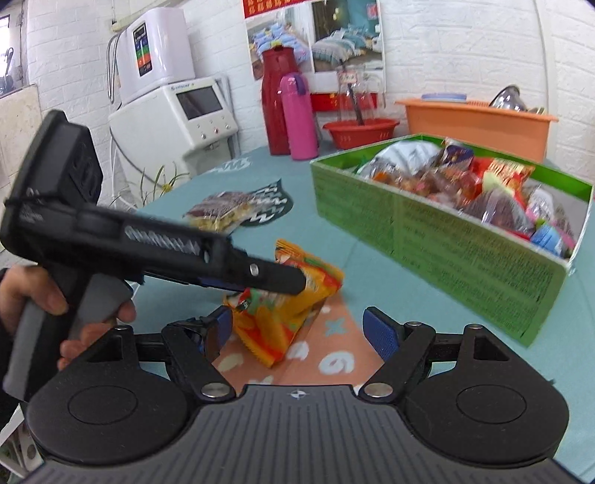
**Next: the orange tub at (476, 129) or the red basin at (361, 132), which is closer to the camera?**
the orange tub

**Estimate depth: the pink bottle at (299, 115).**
22 in

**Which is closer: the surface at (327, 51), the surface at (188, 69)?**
the surface at (327, 51)

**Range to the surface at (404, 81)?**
23 in

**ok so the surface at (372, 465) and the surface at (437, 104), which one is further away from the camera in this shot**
the surface at (437, 104)

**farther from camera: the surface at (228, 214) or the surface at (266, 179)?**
the surface at (266, 179)

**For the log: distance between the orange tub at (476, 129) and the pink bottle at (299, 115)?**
14 in

